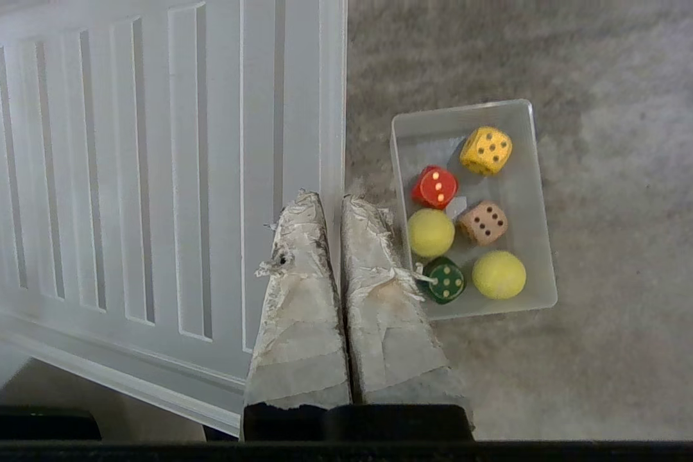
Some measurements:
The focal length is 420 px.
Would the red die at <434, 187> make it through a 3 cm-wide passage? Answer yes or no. no
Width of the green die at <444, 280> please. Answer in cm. Maybe 5.8 cm.
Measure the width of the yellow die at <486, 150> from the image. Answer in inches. Maybe 2.3 in.
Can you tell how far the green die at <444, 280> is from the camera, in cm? About 55.0 cm.
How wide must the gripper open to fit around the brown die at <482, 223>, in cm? It's about 5.5 cm across.
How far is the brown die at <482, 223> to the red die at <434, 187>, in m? Roughly 0.081 m.
